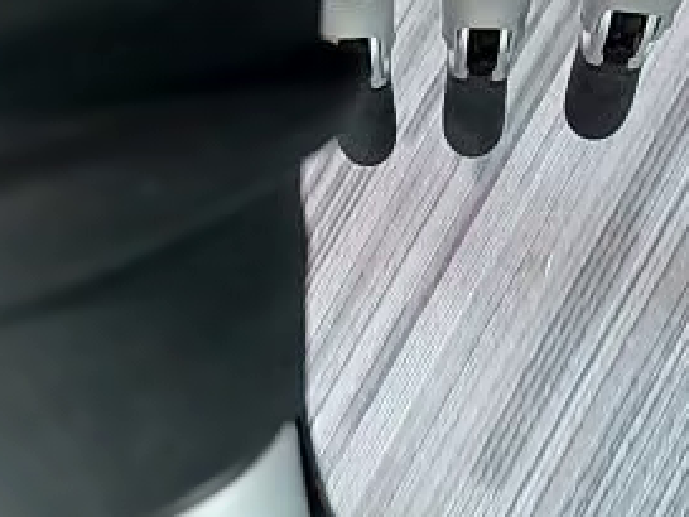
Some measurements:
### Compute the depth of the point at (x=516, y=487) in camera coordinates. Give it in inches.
22.0 in

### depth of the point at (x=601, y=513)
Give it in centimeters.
53.8 cm

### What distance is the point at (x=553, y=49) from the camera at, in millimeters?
585 mm

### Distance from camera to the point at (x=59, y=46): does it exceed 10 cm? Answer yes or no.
no

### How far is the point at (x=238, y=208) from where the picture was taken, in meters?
0.065 m

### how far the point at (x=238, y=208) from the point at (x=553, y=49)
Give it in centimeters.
57.3 cm

